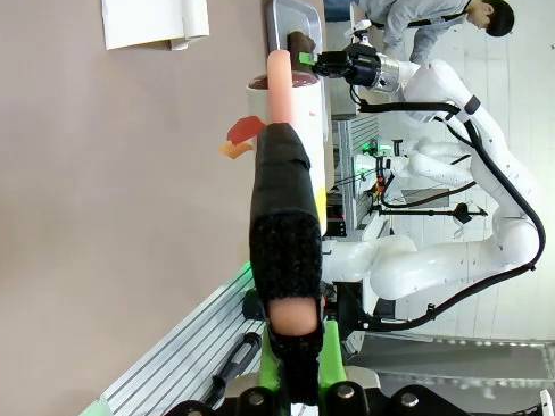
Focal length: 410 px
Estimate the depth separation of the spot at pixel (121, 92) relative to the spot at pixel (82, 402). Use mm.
Around 58mm deeper.
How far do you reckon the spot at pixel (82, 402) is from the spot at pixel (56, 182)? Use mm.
~225mm
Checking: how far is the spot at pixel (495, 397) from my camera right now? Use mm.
Roughly 3176mm.
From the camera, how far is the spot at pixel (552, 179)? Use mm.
Estimated at 3340mm.
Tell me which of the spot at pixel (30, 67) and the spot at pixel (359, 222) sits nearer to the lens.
Closer: the spot at pixel (30, 67)
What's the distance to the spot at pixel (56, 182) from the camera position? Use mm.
346mm.
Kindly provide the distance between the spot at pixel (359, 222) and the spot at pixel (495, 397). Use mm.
Looks like 2389mm.
